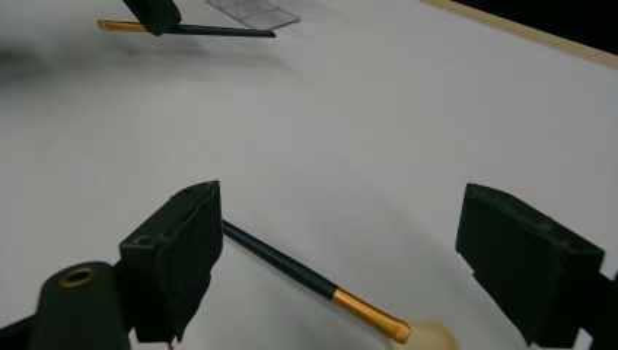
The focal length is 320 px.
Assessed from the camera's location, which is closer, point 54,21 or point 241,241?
point 241,241

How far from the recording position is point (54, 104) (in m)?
0.256

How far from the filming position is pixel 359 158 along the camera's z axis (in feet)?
0.707

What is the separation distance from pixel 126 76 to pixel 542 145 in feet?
1.133

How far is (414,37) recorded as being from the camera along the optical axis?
33.9cm

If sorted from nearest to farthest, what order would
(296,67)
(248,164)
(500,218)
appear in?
(500,218) → (248,164) → (296,67)

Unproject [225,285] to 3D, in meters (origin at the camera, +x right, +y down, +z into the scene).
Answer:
(-0.041, 0.054, 0.156)

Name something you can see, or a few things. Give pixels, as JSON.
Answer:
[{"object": "clear box", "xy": [255, 12]}]

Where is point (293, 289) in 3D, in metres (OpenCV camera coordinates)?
(-0.007, 0.056, 0.154)

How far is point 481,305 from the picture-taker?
0.150 metres

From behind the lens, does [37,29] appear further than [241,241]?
Yes

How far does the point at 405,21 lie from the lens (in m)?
0.368

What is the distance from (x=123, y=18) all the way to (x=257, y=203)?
0.328m

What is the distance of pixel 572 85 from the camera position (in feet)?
0.919

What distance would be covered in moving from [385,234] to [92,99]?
0.256 m

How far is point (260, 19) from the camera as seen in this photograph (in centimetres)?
35.4

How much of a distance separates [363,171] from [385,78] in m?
0.118

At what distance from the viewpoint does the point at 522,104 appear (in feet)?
0.854
